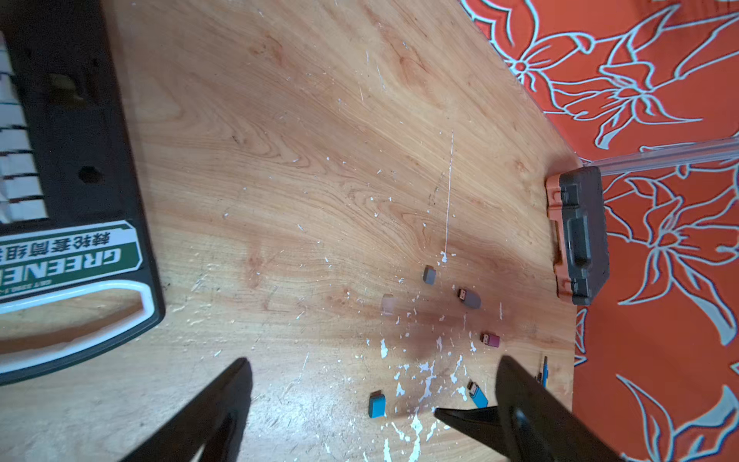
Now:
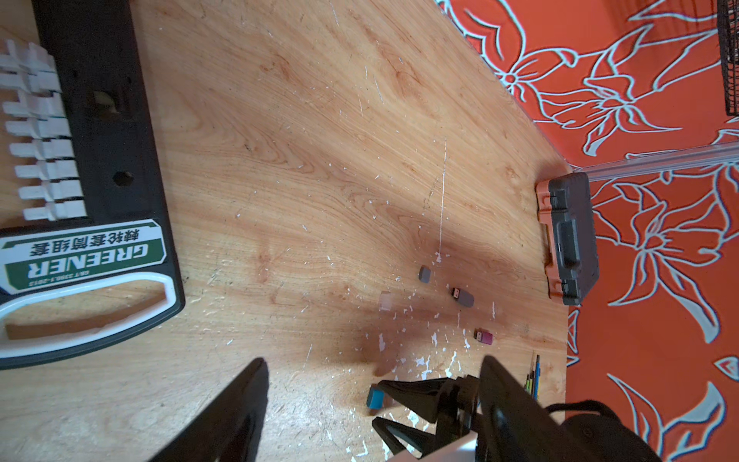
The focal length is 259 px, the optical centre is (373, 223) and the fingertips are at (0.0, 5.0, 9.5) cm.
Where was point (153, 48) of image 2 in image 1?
[126, 26]
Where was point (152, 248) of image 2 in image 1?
[126, 253]
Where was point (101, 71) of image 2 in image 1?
[59, 51]
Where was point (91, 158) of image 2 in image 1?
[52, 151]
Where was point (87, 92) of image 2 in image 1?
[42, 75]
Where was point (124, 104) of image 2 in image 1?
[88, 89]
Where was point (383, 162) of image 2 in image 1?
[385, 156]
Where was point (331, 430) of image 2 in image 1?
[329, 443]
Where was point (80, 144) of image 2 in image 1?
[37, 135]
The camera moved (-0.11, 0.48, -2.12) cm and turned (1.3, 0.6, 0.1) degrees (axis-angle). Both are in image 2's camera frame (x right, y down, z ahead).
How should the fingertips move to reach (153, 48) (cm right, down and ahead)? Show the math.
Same point in image 1: (126, 26)
Lens distortion: small
With the camera's turn undone = (126, 26) rotated by (-1.3, -0.6, -0.1) degrees = (125, 34)
Disparity in x = 125 − 153 = -28 px
Pixels from centre = 125 − 373 = -248 px
Depth = (focal length × move right − pixels from centre × move ahead) ÷ disparity = (259 × (-0.11) − (-248) × (-2.12)) ÷ (-28) = (-28.49 − 525.76) ÷ (-28) = -554.25 ÷ (-28) = 19.8 cm
Right of the camera ≈ -16.9 cm
Down from the camera ≈ -12.5 cm
Offset = (right, down, depth) − fingertips = (-16.9, -12.5, 19.8) − (0.0, 5.0, 9.5) = (-16.9, -17.5, 10.3) cm
Would the fingertips close on that exact spot? no
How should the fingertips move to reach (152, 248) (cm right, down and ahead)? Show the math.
Same point in image 1: (126, 253)
Lens distortion: small
With the camera's turn undone = (126, 253) rotated by (-1.3, -0.6, -0.1) degrees = (120, 260)
Disparity in x = 120 − 152 = -32 px
Pixels from centre = 120 − 373 = -253 px
Depth = (focal length × move right − pixels from centre × move ahead) ÷ disparity = (259 × (-0.11) − (-253) × (-2.12)) ÷ (-32) = (-28.49 − 536.36) ÷ (-32) = -564.85 ÷ (-32) = 17.7 cm
Right of the camera = (x − centre x) × depth ÷ focal length = (152 − 373) × 17.7 ÷ 259 = -15.1 cm
Down from the camera = (y − centre y) × depth ÷ focal length = (248 − 223) × 17.7 ÷ 259 = 1.7 cm
Offset = (right, down, depth) − fingertips = (-15.1, 1.7, 17.7) − (0.0, 5.0, 9.5) = (-15.1, -3.3, 8.2) cm
Would the fingertips close on that exact spot? no
